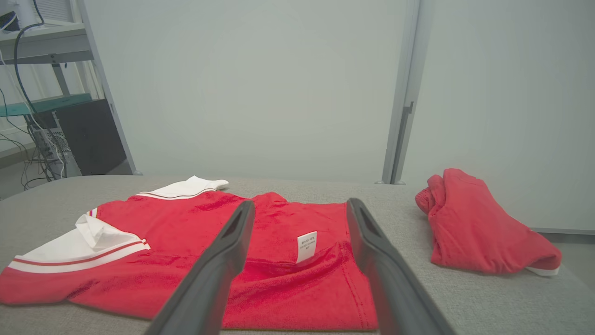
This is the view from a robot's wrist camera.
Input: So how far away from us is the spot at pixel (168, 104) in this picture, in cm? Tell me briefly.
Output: The spot at pixel (168, 104) sits 77.1 centimeters from the camera.
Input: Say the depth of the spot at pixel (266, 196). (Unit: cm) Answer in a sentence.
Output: Along the camera's viewing axis, the spot at pixel (266, 196) is 38.4 centimeters out.
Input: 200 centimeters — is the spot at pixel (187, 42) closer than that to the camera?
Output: Yes
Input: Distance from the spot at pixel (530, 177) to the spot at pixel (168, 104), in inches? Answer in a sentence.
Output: The real-world distance between the spot at pixel (168, 104) and the spot at pixel (530, 177) is approximately 48.0 inches.
